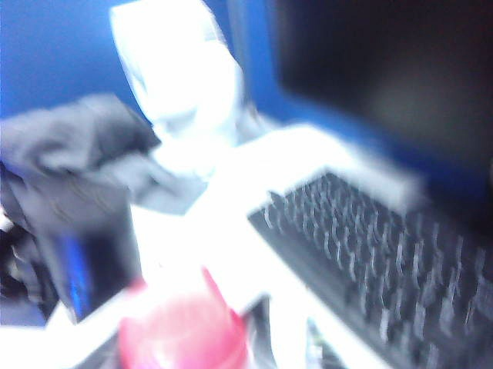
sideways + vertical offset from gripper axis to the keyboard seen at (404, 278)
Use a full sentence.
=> In the gripper frame, pointing the fingers straight at the keyboard seen at (404, 278) calls for a shift of 5.9 inches to the right and 6.7 inches down.
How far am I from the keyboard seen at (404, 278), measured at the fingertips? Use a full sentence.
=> Measured from the fingertips, the keyboard seen at (404, 278) is 11.4 inches away.
